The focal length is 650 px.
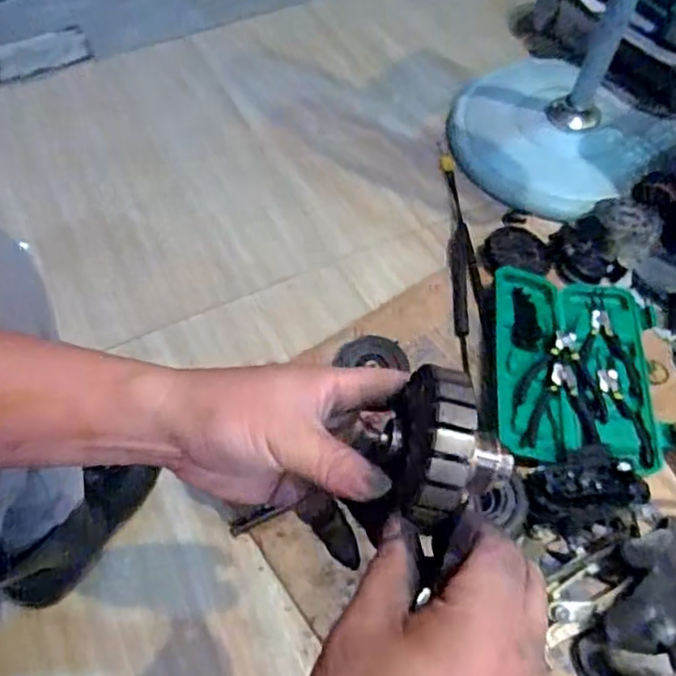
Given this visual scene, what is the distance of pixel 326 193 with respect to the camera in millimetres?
1138

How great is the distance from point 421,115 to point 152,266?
0.578 m

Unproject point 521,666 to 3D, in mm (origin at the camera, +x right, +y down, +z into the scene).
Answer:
(61, 110, 216)

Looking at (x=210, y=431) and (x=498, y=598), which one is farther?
(x=210, y=431)

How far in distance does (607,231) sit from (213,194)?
2.135 feet

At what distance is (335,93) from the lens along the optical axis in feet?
4.105

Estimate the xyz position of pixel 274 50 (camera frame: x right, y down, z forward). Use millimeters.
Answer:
(-137, -606, 1393)

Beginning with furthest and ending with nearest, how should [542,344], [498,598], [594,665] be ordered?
[542,344] → [594,665] → [498,598]

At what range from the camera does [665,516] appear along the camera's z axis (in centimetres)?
81.1

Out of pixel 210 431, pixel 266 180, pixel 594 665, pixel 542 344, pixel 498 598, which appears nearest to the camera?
pixel 498 598

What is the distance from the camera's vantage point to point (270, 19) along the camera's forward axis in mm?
1409

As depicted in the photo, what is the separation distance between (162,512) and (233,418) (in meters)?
0.540

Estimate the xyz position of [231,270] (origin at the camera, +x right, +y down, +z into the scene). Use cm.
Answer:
(-17.8, -11.0, 106.2)

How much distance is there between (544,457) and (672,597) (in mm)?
202

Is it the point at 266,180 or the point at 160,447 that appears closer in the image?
the point at 160,447

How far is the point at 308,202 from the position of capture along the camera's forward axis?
1125 mm

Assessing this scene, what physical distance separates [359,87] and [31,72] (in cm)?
67.3

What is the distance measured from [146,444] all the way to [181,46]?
1211mm

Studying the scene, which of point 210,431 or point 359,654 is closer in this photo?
point 359,654

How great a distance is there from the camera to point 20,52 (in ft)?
4.355

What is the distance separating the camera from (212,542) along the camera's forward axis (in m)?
0.782

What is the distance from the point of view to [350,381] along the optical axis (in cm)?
34.3

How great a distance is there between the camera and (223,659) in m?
0.701
